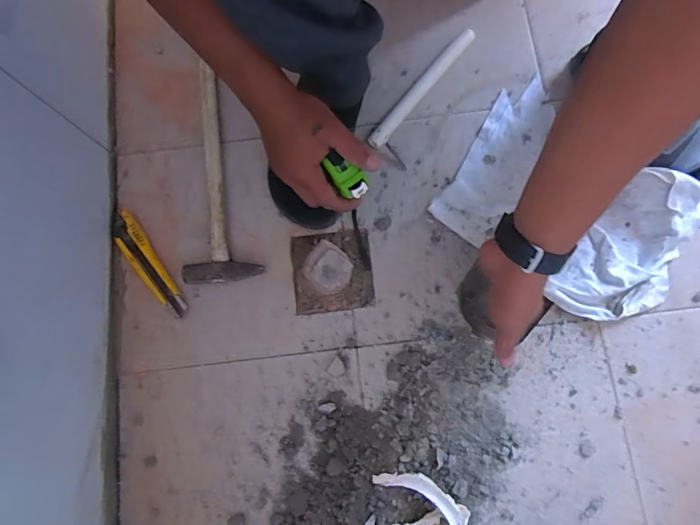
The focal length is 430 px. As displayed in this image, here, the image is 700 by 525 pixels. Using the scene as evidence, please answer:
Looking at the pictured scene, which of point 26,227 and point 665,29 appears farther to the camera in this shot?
point 26,227

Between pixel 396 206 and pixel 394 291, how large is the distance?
0.114 metres

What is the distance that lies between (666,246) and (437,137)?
12.49 inches

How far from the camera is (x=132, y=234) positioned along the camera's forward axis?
56.9 centimetres

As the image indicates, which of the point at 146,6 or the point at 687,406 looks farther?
the point at 146,6

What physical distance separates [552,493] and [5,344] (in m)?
0.599

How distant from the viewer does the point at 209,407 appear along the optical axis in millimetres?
543

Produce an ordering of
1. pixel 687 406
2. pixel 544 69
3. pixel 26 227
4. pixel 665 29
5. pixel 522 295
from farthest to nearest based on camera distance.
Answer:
pixel 544 69 > pixel 687 406 > pixel 26 227 > pixel 522 295 > pixel 665 29

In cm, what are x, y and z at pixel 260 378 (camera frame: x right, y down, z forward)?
(-11.2, 14.4, 54.1)

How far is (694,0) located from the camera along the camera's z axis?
0.268 m

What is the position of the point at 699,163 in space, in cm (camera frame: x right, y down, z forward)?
(42.5, -12.1, 52.2)

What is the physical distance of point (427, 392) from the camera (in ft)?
1.709

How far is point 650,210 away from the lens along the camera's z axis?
0.534 meters

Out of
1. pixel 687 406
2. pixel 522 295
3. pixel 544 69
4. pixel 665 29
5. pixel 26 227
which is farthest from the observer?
pixel 544 69

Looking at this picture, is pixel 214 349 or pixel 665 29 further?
pixel 214 349

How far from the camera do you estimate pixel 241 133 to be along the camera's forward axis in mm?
615

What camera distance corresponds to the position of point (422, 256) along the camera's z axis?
56.4cm

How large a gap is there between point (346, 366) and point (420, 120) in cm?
34.8

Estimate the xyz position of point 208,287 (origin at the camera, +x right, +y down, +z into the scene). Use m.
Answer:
(-0.185, 0.032, 0.570)

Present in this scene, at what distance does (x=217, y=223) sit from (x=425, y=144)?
0.299 metres

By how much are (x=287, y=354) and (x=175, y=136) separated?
346 millimetres

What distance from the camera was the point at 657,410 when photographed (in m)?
0.512

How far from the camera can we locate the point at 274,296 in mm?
563
